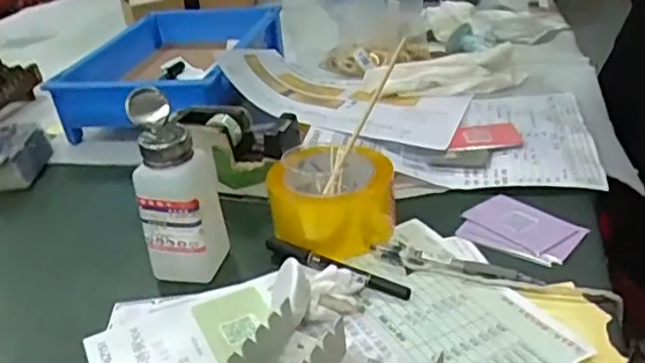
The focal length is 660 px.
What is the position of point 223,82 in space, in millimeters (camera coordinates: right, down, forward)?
(-106, -106, 707)

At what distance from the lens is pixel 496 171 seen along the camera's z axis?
633mm

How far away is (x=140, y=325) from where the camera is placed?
1.623 ft

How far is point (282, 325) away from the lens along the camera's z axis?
0.434 meters

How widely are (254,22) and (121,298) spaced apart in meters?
0.486

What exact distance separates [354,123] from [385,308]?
27.2 cm

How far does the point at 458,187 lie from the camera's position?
62.3cm

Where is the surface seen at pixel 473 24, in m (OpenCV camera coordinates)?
(0.202, -0.209, 0.877)

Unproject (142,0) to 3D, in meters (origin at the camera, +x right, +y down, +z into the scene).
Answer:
(-0.339, -0.341, 1.239)

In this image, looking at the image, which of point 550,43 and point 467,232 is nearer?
point 467,232

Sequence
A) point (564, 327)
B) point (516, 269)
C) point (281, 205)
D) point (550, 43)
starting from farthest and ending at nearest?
point (550, 43)
point (281, 205)
point (516, 269)
point (564, 327)

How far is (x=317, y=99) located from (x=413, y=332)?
400mm

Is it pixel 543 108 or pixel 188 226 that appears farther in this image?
pixel 543 108

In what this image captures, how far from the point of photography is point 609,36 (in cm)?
206.7

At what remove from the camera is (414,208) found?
0.604m

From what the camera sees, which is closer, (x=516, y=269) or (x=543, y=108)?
(x=516, y=269)

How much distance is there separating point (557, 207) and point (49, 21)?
96.3cm

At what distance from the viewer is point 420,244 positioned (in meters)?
0.556

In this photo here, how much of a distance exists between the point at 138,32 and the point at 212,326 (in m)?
0.568

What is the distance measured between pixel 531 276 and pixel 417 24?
1.637 feet

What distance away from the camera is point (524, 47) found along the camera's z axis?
2.878ft

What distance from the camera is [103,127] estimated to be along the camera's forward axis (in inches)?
30.94

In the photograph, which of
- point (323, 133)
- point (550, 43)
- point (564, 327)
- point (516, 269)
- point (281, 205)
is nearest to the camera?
point (564, 327)
